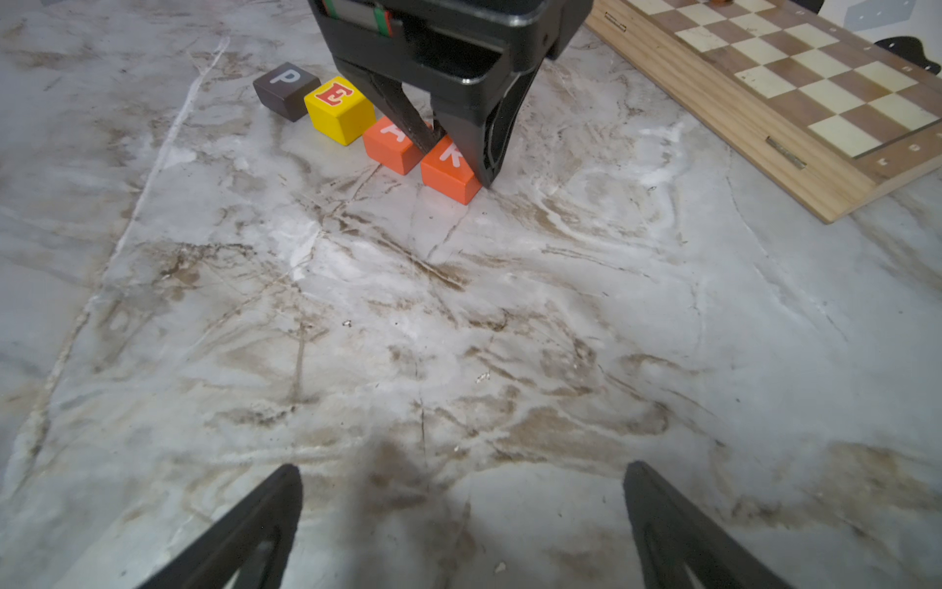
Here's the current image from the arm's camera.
Where's the wooden chessboard box seen at column 825, row 109 relative to the claw, left or right?
Answer: right
Where's the yellow block seen at column 341, row 111 relative to the claw, left or right?
Answer: left
Where's the orange block seen at column 446, row 170 relative to the claw, left or right?
Answer: left
